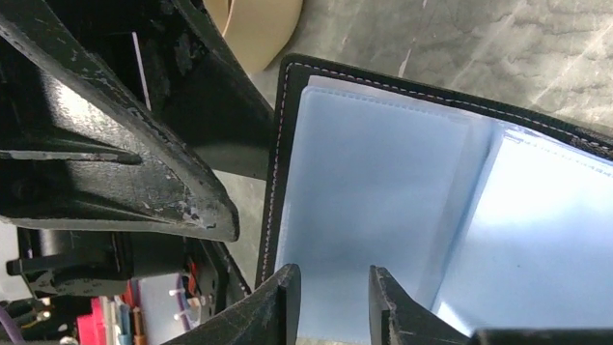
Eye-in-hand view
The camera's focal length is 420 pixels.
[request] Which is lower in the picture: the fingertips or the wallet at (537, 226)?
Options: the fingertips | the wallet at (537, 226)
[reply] the fingertips
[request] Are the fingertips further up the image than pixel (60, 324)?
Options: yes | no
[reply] yes
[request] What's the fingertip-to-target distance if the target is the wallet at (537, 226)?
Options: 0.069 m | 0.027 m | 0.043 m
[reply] 0.069 m
